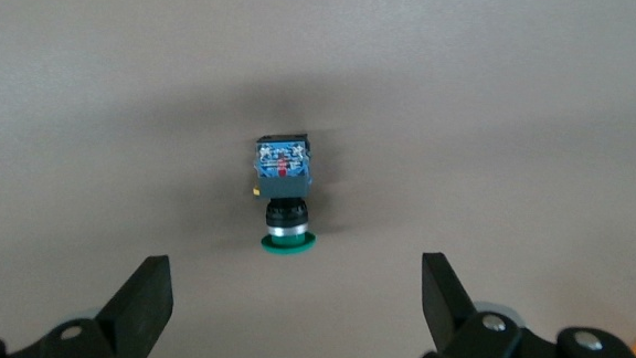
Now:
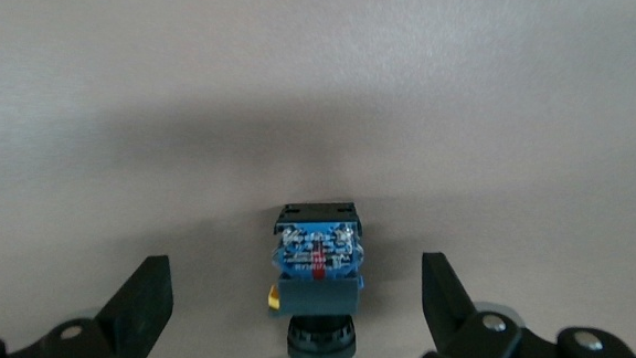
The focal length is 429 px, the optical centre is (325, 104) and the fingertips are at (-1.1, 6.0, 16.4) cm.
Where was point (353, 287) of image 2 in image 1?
[303, 181]
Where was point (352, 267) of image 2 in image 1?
[302, 169]
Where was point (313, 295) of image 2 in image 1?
[279, 186]
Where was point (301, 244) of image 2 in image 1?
[271, 155]
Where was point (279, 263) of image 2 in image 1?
[258, 167]
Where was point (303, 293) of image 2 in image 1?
[273, 185]
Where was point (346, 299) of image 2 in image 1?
[299, 188]
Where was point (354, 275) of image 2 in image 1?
[304, 174]
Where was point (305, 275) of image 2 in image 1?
[274, 174]
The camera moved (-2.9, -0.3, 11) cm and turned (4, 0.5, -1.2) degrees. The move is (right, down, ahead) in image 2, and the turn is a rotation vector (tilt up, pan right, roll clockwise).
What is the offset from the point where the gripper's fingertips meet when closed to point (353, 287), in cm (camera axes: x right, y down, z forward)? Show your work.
Match in image 1: (303, 181)
Lens distortion: small
Corrected for the turn = (303, 181) rotated by (-4, -0.5, 1.2) degrees = (297, 212)
Parallax in y = 212 - 287 = -75 px
Pixels from centre = 212 - 104 = 108 px
Depth = (focal length * move down - pixels from centre * move ahead) / parallax = (429 * (-0.3) - 108 * 11) / (-75) = (-128.7 - 1188) / (-75) = -1316.7 / (-75) = 17.6 cm
Right of the camera = (x - centre x) * depth / focal length = (353 - 325) * 17.6 / 429 = 1.1 cm
Down from the camera = (y - centre y) * depth / focal length = (287 - 104) * 17.6 / 429 = 7.5 cm
From the fingertips = (right, down, depth) - fingertips = (1.1, 7.5, 17.6) - (-1.1, 6.0, 16.4) = (2.2, 1.5, 1.2) cm
If I closed now, would that point be between the fingertips? maybe
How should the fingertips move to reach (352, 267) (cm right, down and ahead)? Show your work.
Match in image 1: (302, 169)
Lens distortion: small
Corrected for the turn = (302, 169) rotated by (-4, -0.5, 1.2) degrees = (296, 200)
Parallax in y = 200 - 267 = -67 px
Pixels from centre = 200 - 104 = 96 px
Depth = (focal length * move down - pixels from centre * move ahead) / parallax = (429 * (-0.3) - 96 * 11) / (-67) = (-128.7 - 1056) / (-67) = -1184.7 / (-67) = 17.7 cm
Right of the camera = (x - centre x) * depth / focal length = (352 - 325) * 17.7 / 429 = 1.1 cm
Down from the camera = (y - centre y) * depth / focal length = (267 - 104) * 17.7 / 429 = 6.7 cm
From the fingertips = (right, down, depth) - fingertips = (1.1, 6.7, 17.7) - (-1.1, 6.0, 16.4) = (2.2, 0.7, 1.3) cm
If I closed now, would that point be between the fingertips? maybe
